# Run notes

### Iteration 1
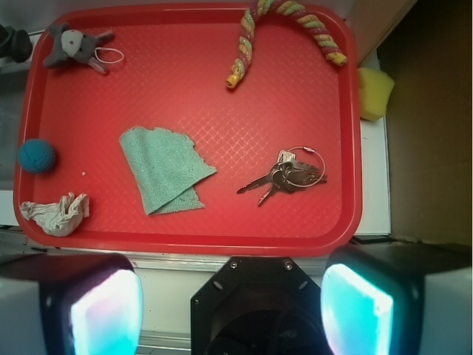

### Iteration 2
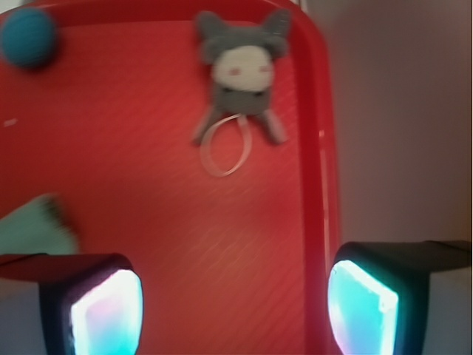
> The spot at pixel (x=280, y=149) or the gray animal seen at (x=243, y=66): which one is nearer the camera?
That would be the gray animal seen at (x=243, y=66).
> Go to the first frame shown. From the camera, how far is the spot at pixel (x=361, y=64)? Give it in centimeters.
About 29.2 cm from the camera.
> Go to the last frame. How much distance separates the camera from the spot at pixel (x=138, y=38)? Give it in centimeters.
It's about 17.0 cm away.
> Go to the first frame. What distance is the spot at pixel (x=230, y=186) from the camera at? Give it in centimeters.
29.6 cm.
